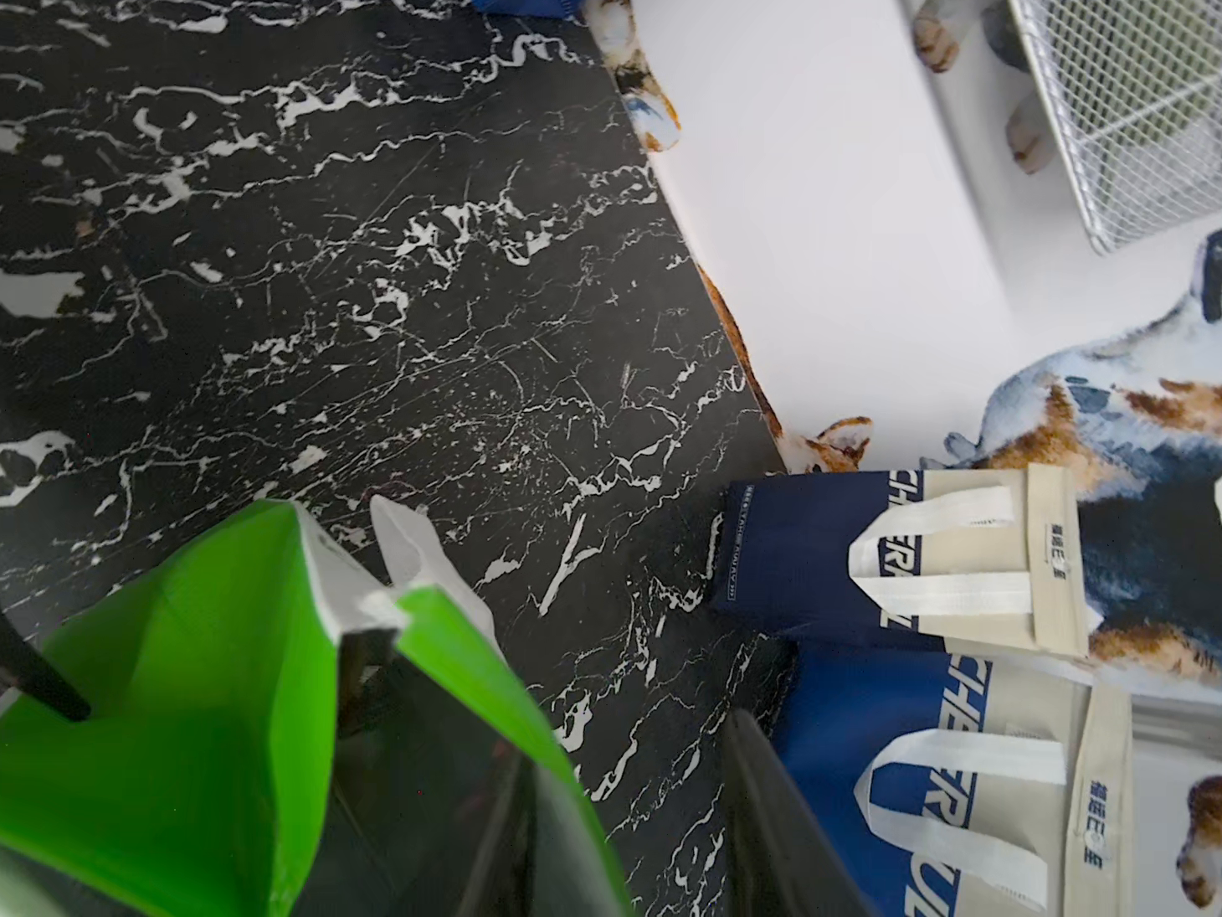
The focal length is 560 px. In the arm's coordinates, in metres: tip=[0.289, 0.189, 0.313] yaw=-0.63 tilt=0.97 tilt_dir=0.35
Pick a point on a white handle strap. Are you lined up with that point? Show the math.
White handle strap: pixel (1006, 866)
Going straight down, the gripper lands at: (638, 742)
Error right in the picture: about 0.399 m
Error up in the picture: about -0.133 m
Picture right, in the arm's axes = (cos(yaw), sin(yaw)) = (cos(-0.63), sin(-0.63)) = (0.808, -0.589)
Picture up, in the arm's axes = (-sin(yaw), cos(yaw)) = (0.589, 0.808)
Move = error right * picture right + error up * picture up = 0.399 * (0.808, -0.589) + (-0.133) * (0.589, 0.808) = (0.244, -0.342) m
New position = tip + move = (0.289, 0.189) + (0.244, -0.342) = (0.533, -0.153) m
Distance to move = sqrt(0.244^2 + (-0.342)^2) = 0.420 m
Lined up (within 0.02 m)? 0.420 >= 0.02, so no
